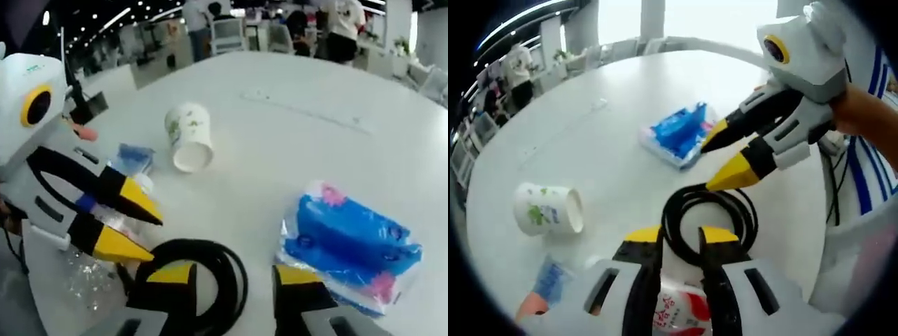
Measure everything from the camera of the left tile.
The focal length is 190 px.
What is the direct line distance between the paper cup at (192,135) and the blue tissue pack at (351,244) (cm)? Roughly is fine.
21 cm
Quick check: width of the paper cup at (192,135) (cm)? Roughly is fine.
5 cm
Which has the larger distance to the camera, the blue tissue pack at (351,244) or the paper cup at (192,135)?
the paper cup
